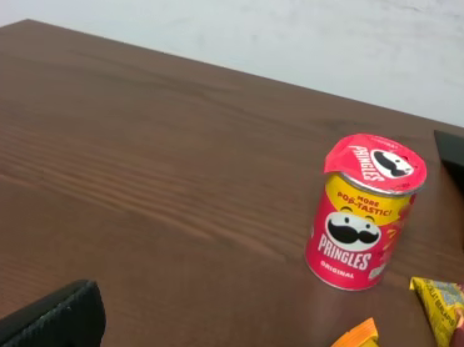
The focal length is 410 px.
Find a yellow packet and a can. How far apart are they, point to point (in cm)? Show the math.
Yellow packet: pixel (449, 298), depth ~ 28.4 cm
Can: pixel (374, 171), depth ~ 27.4 cm
Offset across the image ~ 10.6 cm
Depth offset = 28.4 - 27.4 = 1.0 cm
Straight-line distance = sqrt(offset across the image**2 + depth offset**2) = sqrt(10.6**2 + 1.0**2) = 10.6 cm
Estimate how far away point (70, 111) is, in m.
0.452
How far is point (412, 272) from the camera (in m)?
0.342
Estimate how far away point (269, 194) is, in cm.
39.4
